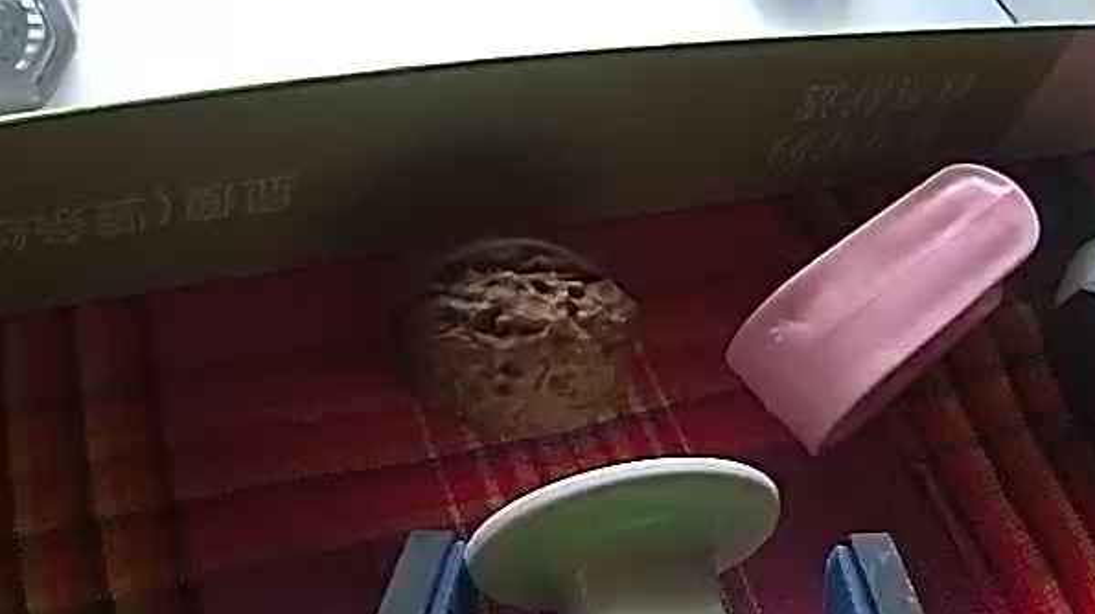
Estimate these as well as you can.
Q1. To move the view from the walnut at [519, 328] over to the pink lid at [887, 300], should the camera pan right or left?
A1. right

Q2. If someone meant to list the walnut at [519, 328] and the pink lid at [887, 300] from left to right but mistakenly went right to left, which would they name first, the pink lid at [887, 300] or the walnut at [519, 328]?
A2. the pink lid

